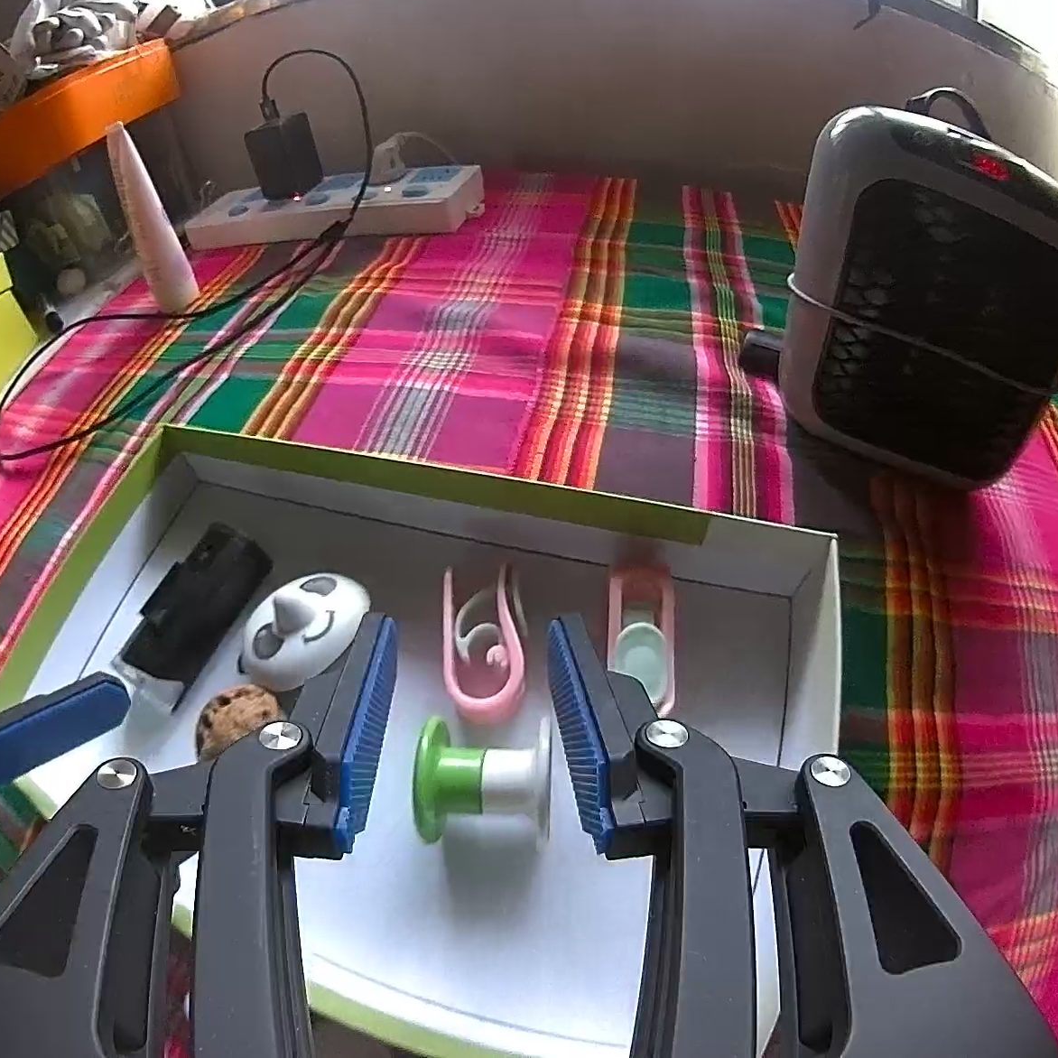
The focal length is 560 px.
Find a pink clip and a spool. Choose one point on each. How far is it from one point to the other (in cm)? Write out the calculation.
Pink clip: pixel (482, 660), depth ≈ 14.7 cm
Spool: pixel (452, 778), depth ≈ 11.4 cm
Offset in the image plane ≈ 2.1 cm
Depth offset = 14.7 − 11.4 = 3.3 cm
Straight-line distance = √(offset in the image plane² + depth offset²) = √(2.1² + 3.3²) = 3.9 cm
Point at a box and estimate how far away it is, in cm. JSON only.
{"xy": [513, 945], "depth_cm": 10.5}
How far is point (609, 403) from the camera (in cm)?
22.1
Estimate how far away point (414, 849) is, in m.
0.126
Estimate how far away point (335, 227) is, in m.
0.331
